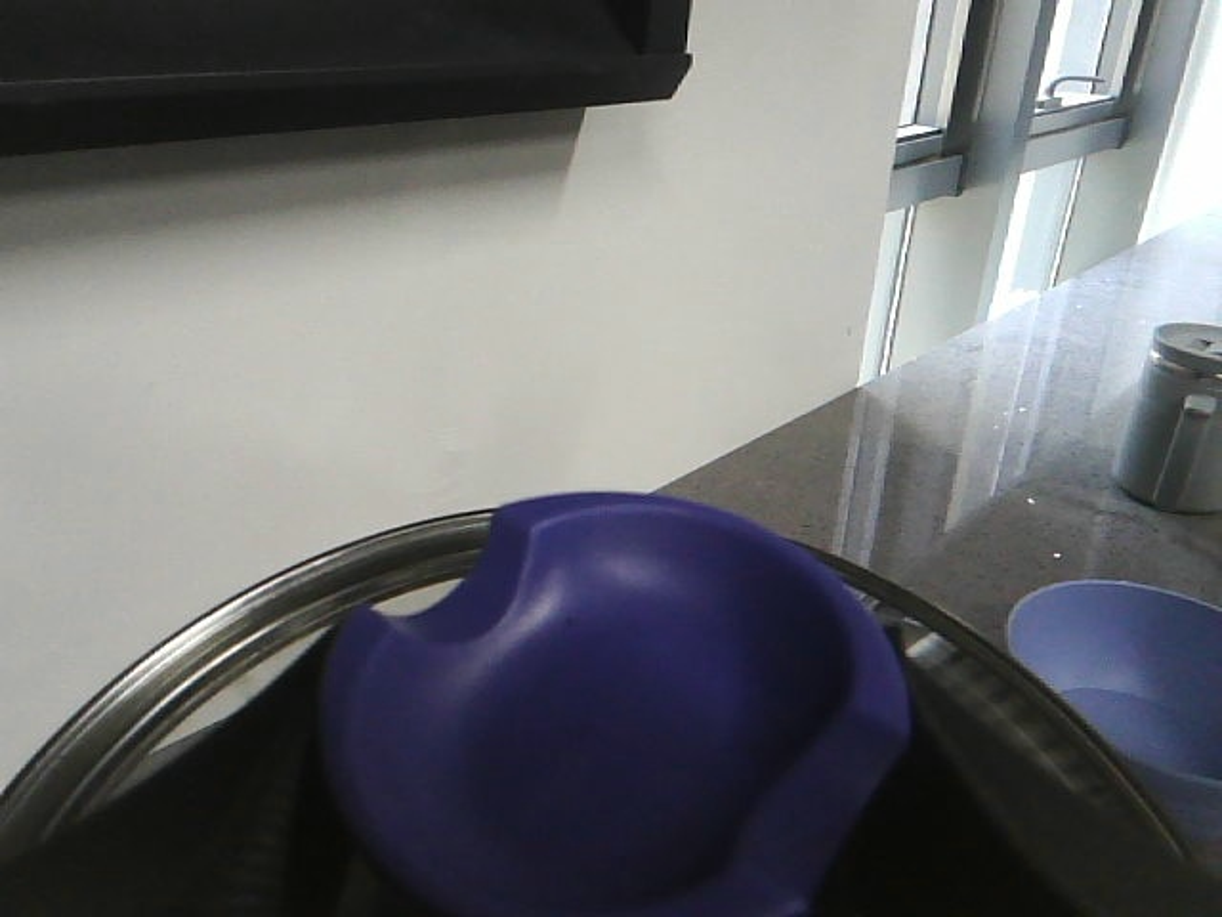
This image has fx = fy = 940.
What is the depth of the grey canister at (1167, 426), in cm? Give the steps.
True size ≈ 14.0 cm
Endpoints: (1167, 325), (1167, 509)
Size in the image = 509 - 325 = 184 px
Distance = focal length × true size / size in the image = 940 × 14.0 / 184 = 71.5 cm
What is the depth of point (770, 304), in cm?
76.0
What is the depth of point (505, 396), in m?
0.58
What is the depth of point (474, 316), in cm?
53.7
